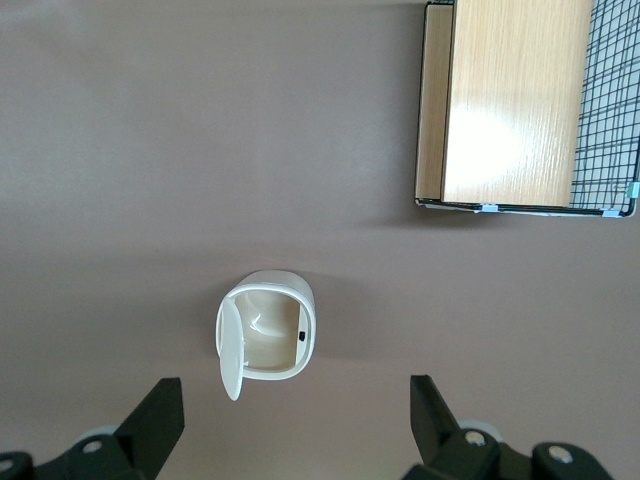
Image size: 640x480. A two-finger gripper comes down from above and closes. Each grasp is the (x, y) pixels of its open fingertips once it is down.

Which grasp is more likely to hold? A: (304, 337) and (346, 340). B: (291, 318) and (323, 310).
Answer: B

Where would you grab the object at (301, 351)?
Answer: [[286, 321], [329, 323]]

